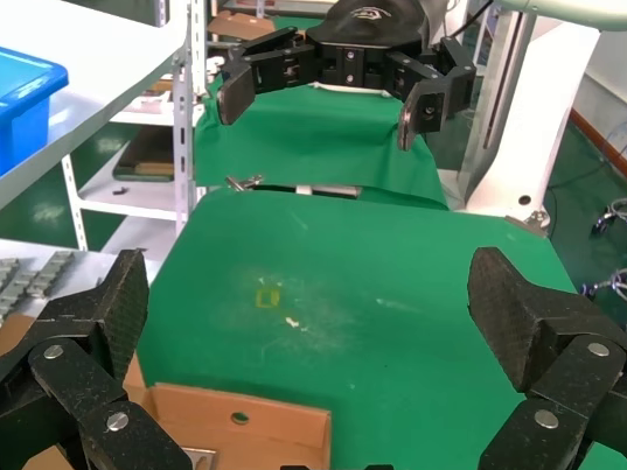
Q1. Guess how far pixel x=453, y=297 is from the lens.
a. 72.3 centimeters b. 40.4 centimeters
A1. a

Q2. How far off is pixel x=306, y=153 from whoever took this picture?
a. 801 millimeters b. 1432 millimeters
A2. b

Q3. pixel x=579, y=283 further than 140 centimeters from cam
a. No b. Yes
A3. b

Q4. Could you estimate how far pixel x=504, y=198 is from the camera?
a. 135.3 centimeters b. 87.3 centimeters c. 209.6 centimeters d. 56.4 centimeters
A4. c

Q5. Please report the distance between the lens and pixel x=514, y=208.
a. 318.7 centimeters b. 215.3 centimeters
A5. b

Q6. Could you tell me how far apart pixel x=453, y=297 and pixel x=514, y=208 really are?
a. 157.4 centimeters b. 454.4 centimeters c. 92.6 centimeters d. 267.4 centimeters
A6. a

